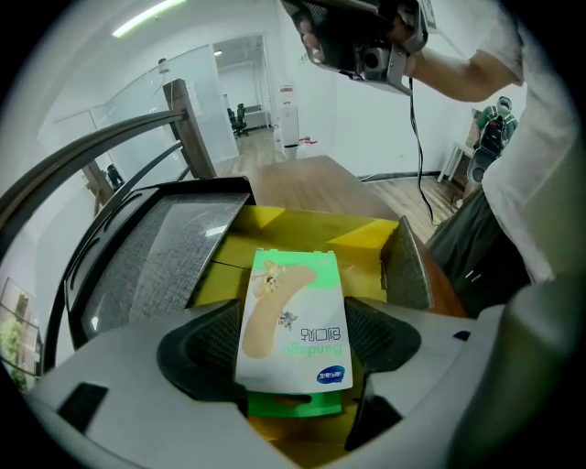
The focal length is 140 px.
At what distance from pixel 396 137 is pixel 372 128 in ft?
1.50

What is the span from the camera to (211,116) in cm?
234.7

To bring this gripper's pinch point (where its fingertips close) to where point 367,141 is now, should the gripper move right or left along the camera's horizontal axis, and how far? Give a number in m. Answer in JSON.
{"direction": "right", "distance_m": 0.886}

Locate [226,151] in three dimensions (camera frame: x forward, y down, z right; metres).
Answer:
(3.078, -2.144, -1.739)

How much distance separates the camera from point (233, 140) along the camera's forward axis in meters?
2.93

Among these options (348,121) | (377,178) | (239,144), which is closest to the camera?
(348,121)

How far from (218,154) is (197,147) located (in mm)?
2653

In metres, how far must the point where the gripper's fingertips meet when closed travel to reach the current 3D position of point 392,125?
2.17

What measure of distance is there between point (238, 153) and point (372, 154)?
3.23 metres

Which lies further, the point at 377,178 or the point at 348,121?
the point at 377,178

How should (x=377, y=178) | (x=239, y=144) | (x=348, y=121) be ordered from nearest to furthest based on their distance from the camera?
1. (x=348, y=121)
2. (x=377, y=178)
3. (x=239, y=144)

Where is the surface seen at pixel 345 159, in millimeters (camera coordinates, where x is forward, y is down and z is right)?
(1529, -916, 639)

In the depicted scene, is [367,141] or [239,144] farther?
[239,144]

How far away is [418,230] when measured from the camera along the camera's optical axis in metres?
1.18

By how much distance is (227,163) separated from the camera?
3018 millimetres

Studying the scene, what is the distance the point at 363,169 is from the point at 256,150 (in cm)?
283.1

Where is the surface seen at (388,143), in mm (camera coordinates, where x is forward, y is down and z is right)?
(1410, -1189, 1241)

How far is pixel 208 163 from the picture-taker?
1.21 metres

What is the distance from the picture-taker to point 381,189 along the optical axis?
1.67 m

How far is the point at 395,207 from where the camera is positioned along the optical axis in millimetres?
1430

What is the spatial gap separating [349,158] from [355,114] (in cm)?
50.8

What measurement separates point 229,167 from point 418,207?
357.8 centimetres

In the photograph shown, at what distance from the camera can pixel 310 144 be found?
63.21 inches

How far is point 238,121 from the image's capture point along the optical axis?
15.401 ft

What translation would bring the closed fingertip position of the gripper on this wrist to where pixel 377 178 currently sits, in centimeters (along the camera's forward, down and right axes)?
(167.6, -88.2, 123.2)
